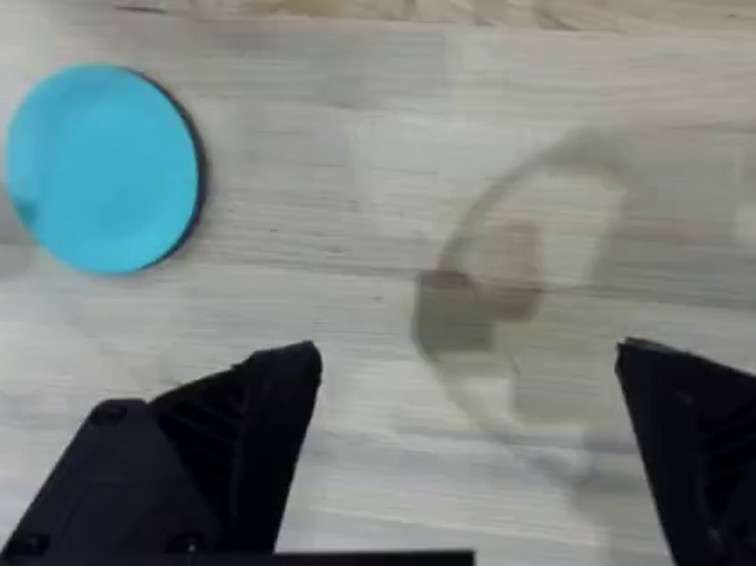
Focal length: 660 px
The flat plate is approximately 119 millimeters in width.
Seen from the camera, the flat plate lies at a depth of 370 millimeters.
